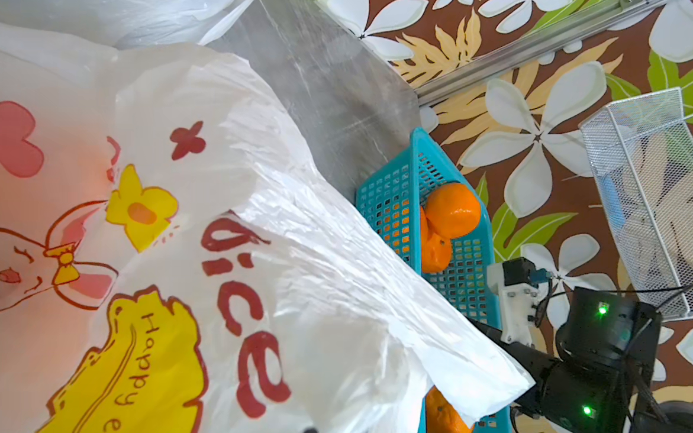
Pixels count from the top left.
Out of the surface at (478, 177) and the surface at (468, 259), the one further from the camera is the surface at (478, 177).
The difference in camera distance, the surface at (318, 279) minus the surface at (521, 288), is -13.2 inches.
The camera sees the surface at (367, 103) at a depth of 24.5 inches.
